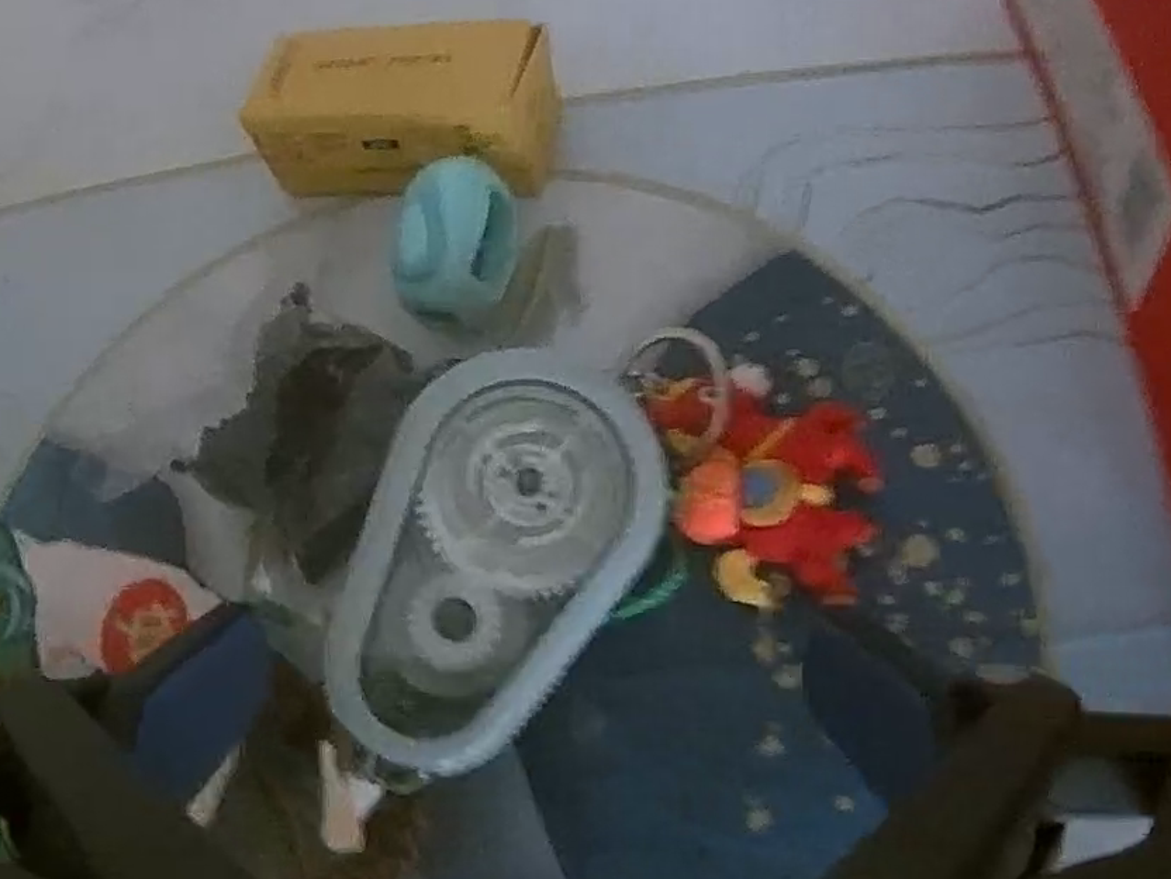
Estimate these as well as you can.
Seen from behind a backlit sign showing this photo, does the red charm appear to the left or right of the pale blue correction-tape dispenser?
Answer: left
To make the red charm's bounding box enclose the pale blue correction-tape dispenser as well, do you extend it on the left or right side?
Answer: left
